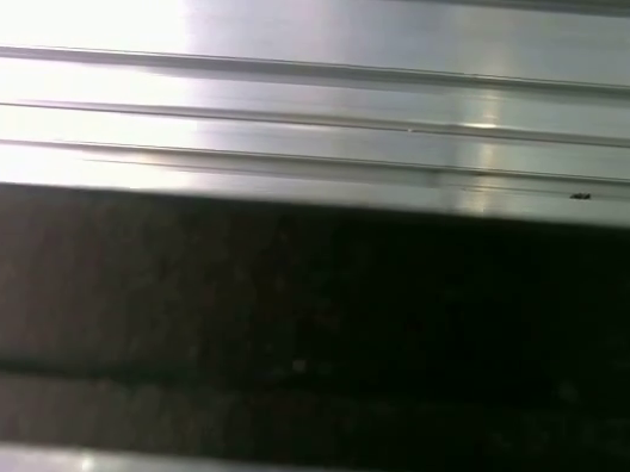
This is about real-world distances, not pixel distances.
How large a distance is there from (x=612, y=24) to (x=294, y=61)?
13.8cm

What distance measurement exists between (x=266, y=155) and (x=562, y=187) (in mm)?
128

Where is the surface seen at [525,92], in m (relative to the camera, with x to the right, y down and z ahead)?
(0.090, -0.062, 0.203)

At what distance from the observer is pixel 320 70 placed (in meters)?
0.20

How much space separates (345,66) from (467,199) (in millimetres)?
77

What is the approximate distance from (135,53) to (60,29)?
0.03 meters

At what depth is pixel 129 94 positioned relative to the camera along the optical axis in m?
0.20

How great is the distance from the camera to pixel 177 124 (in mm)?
202

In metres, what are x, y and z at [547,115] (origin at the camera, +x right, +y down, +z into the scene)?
(0.100, -0.052, 0.203)

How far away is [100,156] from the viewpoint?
0.20 metres

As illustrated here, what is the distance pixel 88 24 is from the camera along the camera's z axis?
0.652ft

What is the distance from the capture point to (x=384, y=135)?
20.3 cm

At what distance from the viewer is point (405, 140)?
20.3 cm

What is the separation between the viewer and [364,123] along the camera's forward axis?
20.3cm

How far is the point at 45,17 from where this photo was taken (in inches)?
7.81

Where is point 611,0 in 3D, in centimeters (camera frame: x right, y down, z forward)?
(12.8, -10.1, 20.2)

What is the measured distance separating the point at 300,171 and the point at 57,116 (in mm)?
107

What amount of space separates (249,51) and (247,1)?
0.02m
